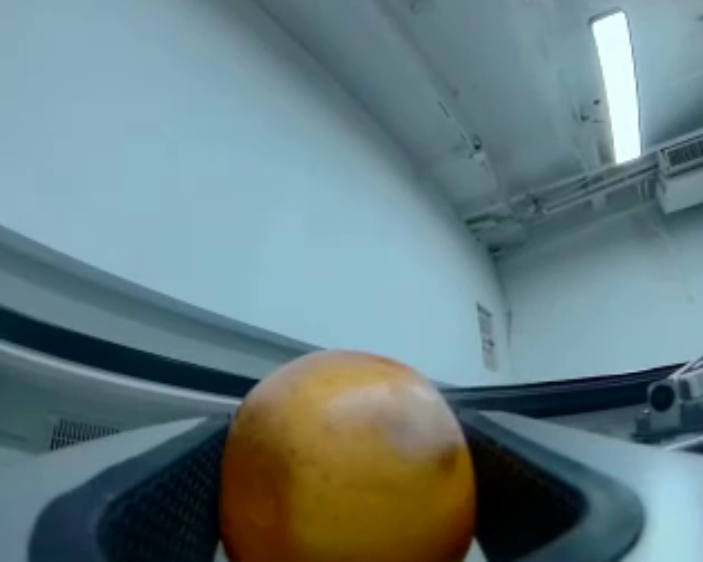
Find the distance between the round orange fruit at (x=344, y=487) and pixel (x=300, y=10).
A) 1021 mm
B) 4364 mm
C) 2111 mm
=> C
Find the distance between pixel (x=320, y=59) and pixel (x=416, y=224).
A) 1773 mm
B) 1207 mm
=> B
Find the distance between pixel (x=135, y=201) and pixel (x=443, y=491).
A) 1048 mm
B) 1974 mm
=> A
Find the distance between pixel (x=219, y=429) and pixel (x=333, y=435).
A) 18 mm
B) 32 mm
C) 10 mm
=> B
What depth does the camera see pixel (x=219, y=429) at?
A) 160 mm
B) 80 mm
=> B
